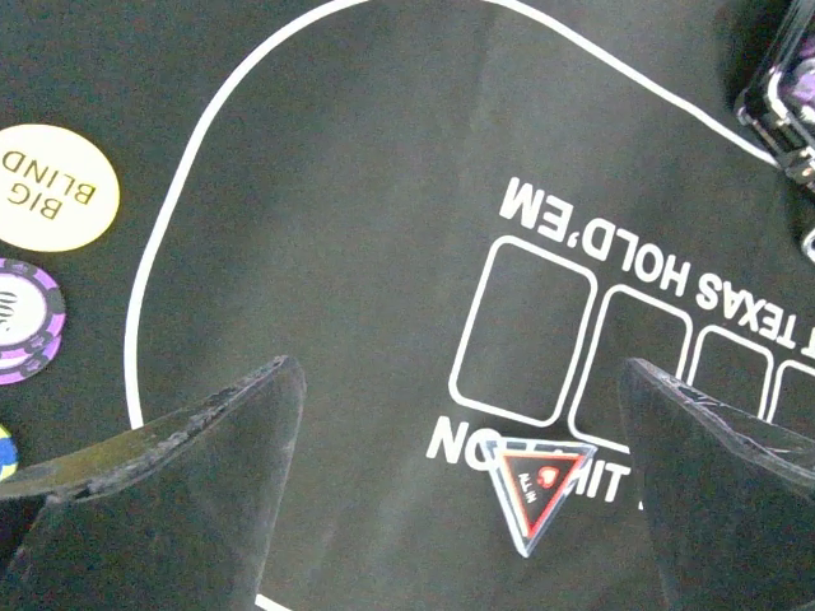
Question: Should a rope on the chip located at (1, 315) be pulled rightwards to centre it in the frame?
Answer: Yes.

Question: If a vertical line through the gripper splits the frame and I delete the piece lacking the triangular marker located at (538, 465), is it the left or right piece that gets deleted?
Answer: Left.

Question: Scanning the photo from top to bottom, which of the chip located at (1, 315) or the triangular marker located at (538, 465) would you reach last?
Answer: The triangular marker.

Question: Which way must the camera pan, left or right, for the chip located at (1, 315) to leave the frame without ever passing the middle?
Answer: Right.

